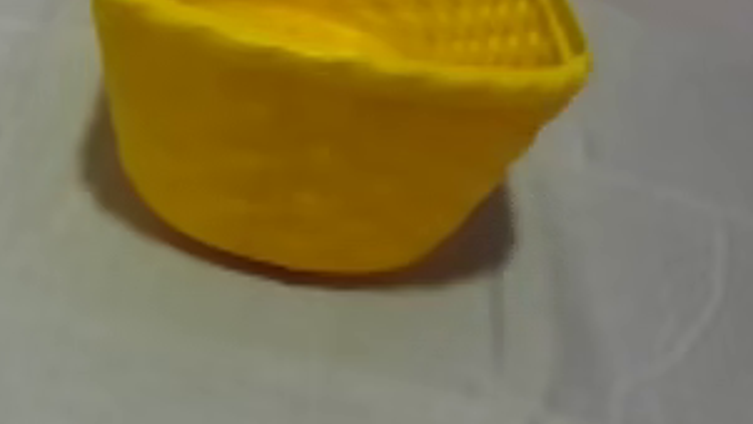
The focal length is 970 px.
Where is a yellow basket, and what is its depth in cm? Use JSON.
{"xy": [280, 130], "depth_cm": 31.0}
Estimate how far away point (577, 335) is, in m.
0.39
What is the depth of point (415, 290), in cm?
38.6
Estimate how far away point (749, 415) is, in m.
0.39
